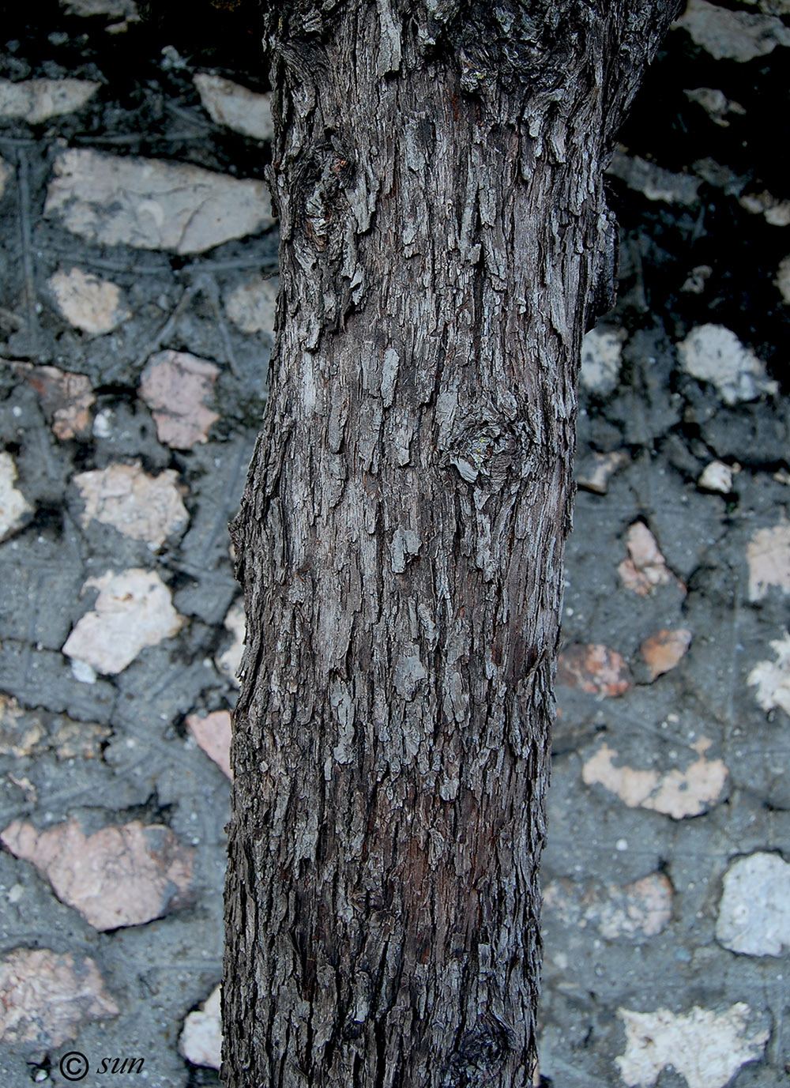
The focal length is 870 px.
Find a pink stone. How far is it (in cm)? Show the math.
Position in the image: (61, 397)
Opposite edges: (28, 363), (86, 431)
Span in the image = √((86 − 28)² + (431 − 363)²) = 89 px
Actual span ≈ 9.5 cm
Depth = focal length × actual span ÷ span in the image = 870 × 9.5 ÷ 89 = 92.9 cm
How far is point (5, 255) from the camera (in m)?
0.92
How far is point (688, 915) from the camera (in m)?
0.94
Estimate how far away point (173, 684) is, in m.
0.93
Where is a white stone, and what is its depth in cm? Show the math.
Position in the image: (152, 202)
Opposite edges: (48, 190), (272, 218)
Span in the image = √((272 − 48)² + (218 − 190)²) = 226 px
Actual span ≈ 23.9 cm
Depth = focal length × actual span ÷ span in the image = 870 × 23.9 ÷ 226 = 92.0 cm
